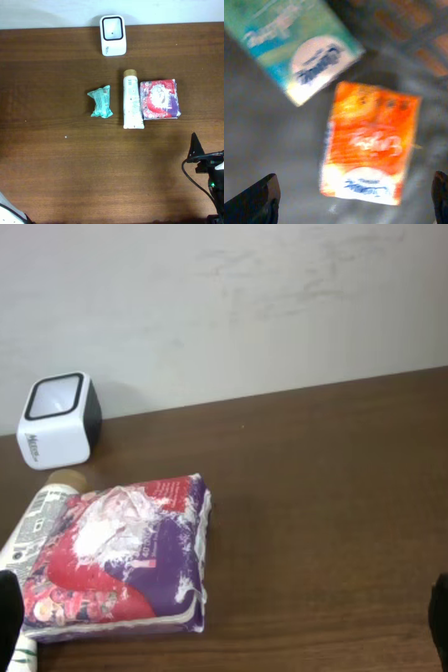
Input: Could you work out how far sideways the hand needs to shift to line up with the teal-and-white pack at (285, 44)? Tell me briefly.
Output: Around 39 mm to the left.
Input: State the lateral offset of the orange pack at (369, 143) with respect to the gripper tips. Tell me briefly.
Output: Estimate: 8 mm to the right.
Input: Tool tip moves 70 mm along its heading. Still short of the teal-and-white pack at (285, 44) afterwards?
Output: No
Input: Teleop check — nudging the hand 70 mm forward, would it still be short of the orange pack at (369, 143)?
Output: No
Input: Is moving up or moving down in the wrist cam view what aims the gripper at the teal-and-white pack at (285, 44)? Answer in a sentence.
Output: Move up in the image.
